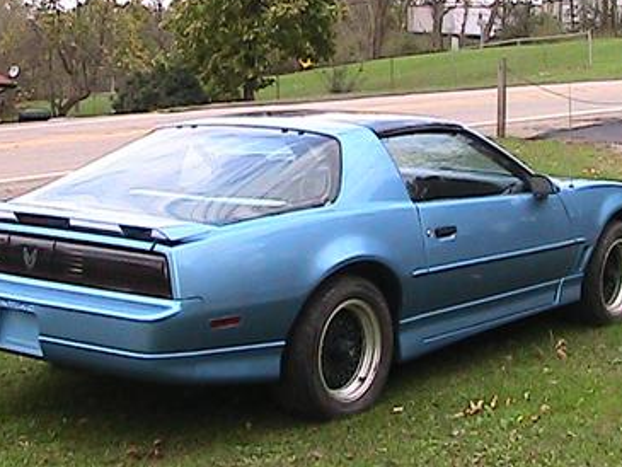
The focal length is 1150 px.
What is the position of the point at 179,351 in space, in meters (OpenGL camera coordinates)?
(-0.51, -0.46, -4.44)

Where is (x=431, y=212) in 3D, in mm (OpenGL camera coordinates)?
(577, 101, -5504)

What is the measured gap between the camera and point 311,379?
4871 mm

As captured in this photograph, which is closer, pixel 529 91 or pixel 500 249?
pixel 500 249

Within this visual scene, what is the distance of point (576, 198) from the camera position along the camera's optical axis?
21.0 ft

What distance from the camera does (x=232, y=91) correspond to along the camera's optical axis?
151 feet

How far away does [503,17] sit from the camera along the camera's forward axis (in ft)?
246

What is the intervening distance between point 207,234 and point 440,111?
19.1 m

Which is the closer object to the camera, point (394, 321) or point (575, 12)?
point (394, 321)

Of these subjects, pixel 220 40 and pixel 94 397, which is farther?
pixel 220 40

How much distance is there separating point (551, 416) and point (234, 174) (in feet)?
5.98

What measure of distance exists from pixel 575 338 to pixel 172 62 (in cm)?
4257

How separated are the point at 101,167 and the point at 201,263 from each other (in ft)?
5.56

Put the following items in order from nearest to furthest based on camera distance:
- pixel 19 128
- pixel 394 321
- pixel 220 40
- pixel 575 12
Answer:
pixel 394 321 → pixel 19 128 → pixel 220 40 → pixel 575 12

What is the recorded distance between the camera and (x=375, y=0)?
2804 inches

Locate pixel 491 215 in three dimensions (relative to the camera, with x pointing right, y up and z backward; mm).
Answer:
(913, 90, -5837)

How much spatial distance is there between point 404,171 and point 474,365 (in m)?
1.09

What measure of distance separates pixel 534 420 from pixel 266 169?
168cm

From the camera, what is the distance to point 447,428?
4908mm

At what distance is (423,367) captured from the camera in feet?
19.5

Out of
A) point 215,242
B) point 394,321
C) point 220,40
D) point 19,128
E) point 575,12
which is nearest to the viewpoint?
point 215,242

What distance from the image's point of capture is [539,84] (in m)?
35.4

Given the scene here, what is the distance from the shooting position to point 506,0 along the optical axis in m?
73.8
